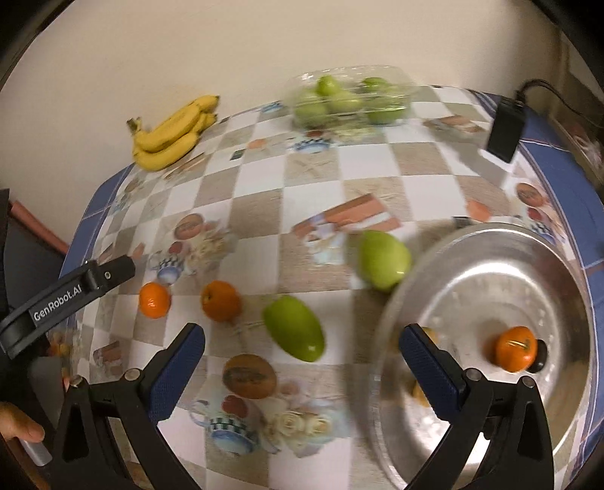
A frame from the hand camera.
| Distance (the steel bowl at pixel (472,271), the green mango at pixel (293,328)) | 155 millimeters |
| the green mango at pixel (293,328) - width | 35 millimeters |
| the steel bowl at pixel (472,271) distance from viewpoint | 157 millimeters |
